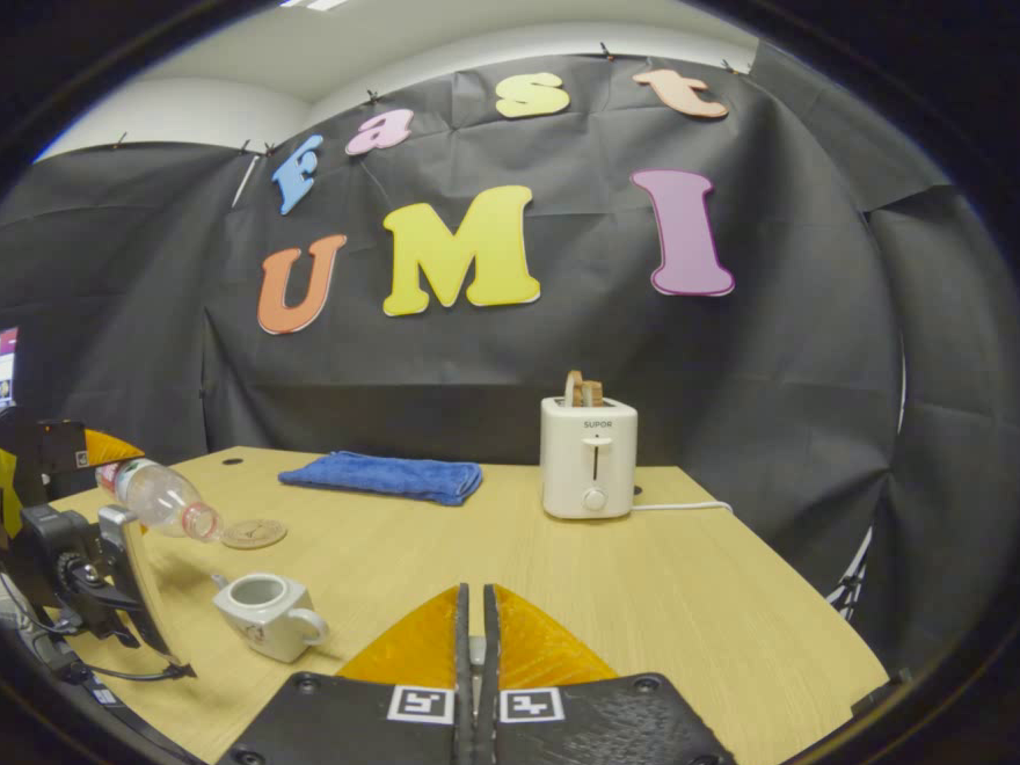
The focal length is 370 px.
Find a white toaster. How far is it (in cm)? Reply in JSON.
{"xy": [589, 432], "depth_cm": 42.3}
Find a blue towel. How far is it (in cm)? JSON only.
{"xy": [439, 482], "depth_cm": 55.4}
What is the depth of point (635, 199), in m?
0.496
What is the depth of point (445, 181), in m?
0.640
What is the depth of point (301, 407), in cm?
83.1
